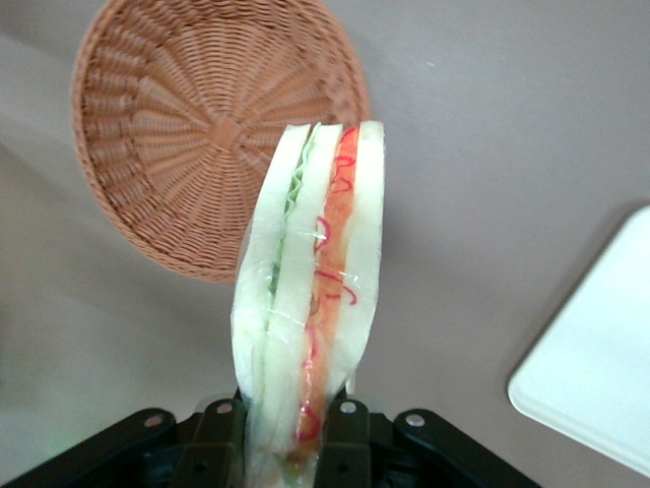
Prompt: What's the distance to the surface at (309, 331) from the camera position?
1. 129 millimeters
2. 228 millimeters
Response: 1

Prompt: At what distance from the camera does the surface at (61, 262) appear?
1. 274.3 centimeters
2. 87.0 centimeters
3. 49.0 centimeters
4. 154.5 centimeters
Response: 3

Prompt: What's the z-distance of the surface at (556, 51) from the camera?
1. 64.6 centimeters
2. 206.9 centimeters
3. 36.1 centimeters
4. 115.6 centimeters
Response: 3

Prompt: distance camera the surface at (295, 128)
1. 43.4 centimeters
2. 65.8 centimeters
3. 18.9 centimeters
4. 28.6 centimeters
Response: 3

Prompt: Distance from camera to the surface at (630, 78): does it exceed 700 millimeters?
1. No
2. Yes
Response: 1

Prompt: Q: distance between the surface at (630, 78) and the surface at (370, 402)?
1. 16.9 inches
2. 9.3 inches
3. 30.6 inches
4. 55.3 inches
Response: 1

